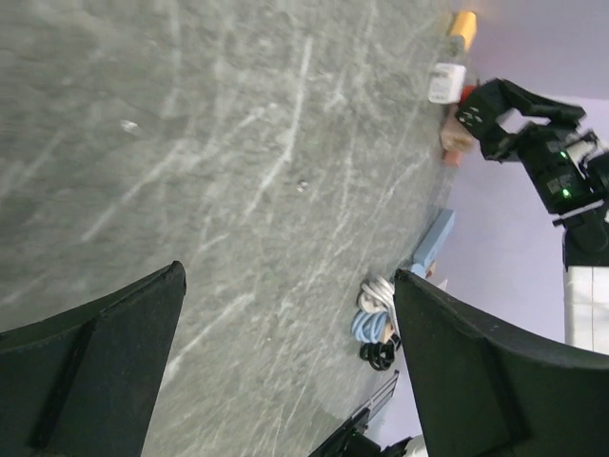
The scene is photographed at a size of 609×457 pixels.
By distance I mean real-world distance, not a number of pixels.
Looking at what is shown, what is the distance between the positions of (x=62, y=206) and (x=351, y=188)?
0.31 m

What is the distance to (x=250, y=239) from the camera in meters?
0.31

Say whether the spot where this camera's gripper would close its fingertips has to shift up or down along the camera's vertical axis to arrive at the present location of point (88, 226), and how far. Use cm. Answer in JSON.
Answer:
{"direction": "up", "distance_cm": 2.0}

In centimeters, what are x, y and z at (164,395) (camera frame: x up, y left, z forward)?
(-12.6, 10.7, 28.3)

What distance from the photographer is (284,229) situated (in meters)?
0.35

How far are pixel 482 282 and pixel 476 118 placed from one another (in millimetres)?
400

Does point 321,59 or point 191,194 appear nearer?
point 191,194

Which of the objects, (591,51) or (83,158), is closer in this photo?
(83,158)

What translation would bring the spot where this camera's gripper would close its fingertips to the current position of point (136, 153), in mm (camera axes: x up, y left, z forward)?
(61, 88, 60)

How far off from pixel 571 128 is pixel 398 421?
781mm

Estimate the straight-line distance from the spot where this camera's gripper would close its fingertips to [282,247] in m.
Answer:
0.21

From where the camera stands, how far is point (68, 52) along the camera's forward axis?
16.8 centimetres

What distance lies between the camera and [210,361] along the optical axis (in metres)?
0.32

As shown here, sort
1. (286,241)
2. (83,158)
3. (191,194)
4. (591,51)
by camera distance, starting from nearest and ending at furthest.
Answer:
(83,158)
(191,194)
(286,241)
(591,51)

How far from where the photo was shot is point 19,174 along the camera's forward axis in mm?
166

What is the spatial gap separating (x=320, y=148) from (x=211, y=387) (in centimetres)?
24.1

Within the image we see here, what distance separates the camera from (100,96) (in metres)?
0.18

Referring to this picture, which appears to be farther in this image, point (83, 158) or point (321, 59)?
point (321, 59)

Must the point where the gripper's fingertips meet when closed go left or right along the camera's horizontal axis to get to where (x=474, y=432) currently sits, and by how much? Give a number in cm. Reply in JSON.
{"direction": "right", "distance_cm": 4.3}

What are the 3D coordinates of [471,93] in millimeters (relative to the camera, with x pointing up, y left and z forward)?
(213, -261, 573)

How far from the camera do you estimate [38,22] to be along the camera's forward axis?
156 mm

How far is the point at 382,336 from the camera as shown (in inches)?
25.10

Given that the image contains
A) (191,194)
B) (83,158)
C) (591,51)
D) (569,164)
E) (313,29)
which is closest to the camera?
(83,158)

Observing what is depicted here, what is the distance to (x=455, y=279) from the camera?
2.817 ft

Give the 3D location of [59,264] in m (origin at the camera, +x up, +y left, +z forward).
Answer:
(-0.017, 0.127, 0.192)

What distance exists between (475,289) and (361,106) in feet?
2.00
